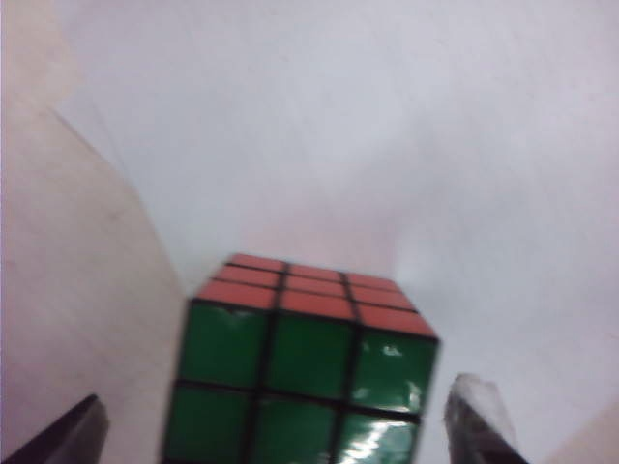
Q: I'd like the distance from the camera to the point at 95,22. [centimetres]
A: 14.6cm
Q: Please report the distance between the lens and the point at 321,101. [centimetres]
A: 15.0cm
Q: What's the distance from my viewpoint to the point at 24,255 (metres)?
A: 0.154m
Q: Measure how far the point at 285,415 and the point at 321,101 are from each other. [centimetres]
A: 10.0cm
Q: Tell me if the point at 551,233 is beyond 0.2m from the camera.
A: nope
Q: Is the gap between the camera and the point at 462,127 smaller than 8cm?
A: nope
